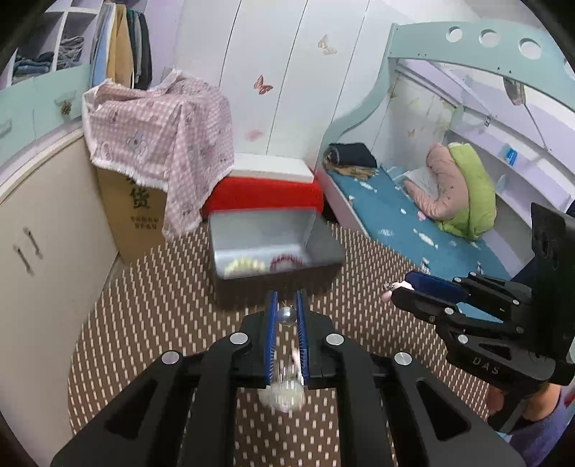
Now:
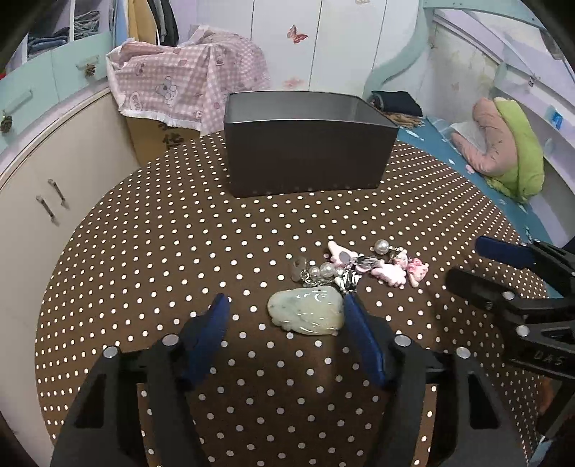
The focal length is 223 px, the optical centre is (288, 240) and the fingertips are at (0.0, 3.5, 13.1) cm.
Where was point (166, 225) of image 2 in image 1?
[159, 328]
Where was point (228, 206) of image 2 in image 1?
[215, 317]
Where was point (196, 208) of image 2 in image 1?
[184, 317]
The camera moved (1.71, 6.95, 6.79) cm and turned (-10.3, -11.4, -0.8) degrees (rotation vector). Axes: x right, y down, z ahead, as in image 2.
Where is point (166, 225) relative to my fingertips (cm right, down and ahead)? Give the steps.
Same point in image 1: (159, 328)
Lens distortion: too large to triangulate
Depth ≈ 16.2 cm
Right of the camera ≈ -9.9 cm
Down from the camera ≈ -1.3 cm
From the fingertips = (right, down, depth) − fingertips = (-9.9, -1.3, 16.2) − (0.0, 3.5, 13.1) = (-9.9, -4.8, 3.1) cm
Would closing now pinch that exact spot? no
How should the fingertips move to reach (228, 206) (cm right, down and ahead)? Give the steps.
Same point in image 1: (215, 317)
Lens distortion: too large to triangulate
Depth ≈ 17.8 cm
Right of the camera ≈ -5.0 cm
Down from the camera ≈ -2.9 cm
From the fingertips = (right, down, depth) − fingertips = (-5.0, -2.9, 17.8) − (0.0, 3.5, 13.1) = (-5.0, -6.4, 4.7) cm
Would closing now pinch that exact spot? no
